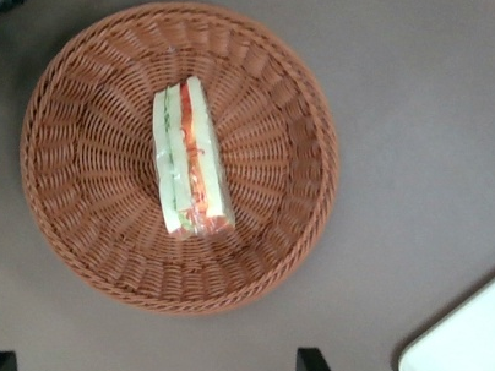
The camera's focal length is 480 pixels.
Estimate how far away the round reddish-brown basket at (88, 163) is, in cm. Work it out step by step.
Real span ≈ 29.1 cm
Edge pixels: (21, 157), (337, 157)
Span in the image = 337 - 21 = 316 px
Depth = focal length * real span / span in the image = 480 * 29.1 / 316 = 44.2 cm
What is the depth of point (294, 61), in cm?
41.4
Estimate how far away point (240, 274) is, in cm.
48.2
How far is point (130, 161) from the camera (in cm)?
48.5
